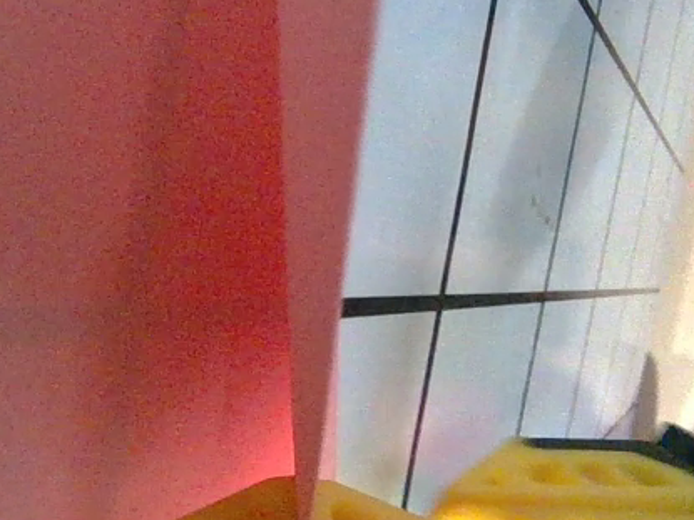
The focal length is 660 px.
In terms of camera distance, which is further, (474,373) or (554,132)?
(554,132)

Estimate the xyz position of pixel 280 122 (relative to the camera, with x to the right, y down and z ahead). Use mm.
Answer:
(-10, -20, 98)

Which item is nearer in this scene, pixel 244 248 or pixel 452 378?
pixel 244 248

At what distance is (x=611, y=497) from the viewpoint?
0.451ft

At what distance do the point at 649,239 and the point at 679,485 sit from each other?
1.185 ft

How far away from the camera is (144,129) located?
0.076 m

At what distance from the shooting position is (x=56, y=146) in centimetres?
6.7

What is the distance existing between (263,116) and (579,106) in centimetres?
18.2

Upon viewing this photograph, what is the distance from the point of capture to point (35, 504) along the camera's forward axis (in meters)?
0.072

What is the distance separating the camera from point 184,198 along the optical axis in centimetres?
8.4

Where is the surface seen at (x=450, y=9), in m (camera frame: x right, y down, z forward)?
(0.021, -0.053, 0.142)

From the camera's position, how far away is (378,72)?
0.397 ft

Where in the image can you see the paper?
[330,117]

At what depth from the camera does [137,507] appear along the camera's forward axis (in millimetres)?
86

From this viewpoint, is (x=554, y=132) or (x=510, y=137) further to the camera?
(x=554, y=132)

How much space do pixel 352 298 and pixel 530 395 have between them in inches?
6.30

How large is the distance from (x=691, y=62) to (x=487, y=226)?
1.283ft

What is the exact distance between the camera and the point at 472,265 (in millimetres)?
180
